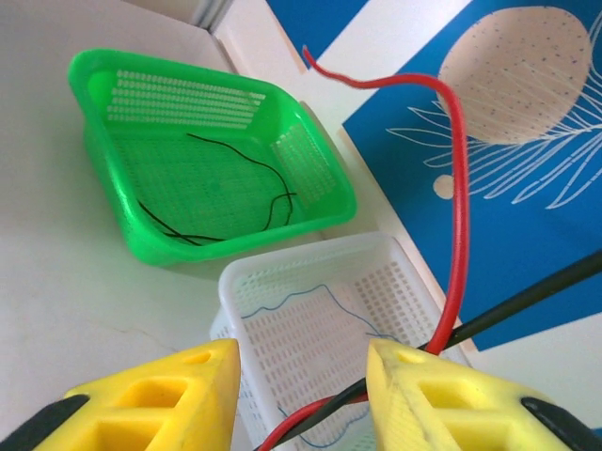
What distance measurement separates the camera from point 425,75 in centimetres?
52.7

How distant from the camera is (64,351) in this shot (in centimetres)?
31.8

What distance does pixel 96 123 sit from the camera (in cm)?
34.5

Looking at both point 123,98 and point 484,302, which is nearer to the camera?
point 123,98

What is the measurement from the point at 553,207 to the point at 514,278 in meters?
0.10

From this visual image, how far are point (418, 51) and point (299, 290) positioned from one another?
388 millimetres

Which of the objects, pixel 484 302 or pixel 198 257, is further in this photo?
pixel 484 302

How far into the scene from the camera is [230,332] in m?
0.32

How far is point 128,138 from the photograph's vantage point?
1.570 ft

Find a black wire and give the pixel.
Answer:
(259, 164)

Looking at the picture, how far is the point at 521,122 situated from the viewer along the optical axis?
18.33 inches

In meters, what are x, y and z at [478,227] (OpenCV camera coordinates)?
(0.249, 0.003, 0.512)

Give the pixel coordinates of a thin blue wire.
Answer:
[305,292]

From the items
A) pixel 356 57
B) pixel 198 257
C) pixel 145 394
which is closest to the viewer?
pixel 145 394

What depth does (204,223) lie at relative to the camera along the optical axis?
1.601ft

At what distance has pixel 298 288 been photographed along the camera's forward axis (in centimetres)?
50.2

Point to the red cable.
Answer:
(459,188)

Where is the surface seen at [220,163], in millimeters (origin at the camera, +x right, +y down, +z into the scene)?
(-121, -96, 569)

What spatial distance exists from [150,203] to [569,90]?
518 millimetres

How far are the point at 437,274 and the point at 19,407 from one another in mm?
510
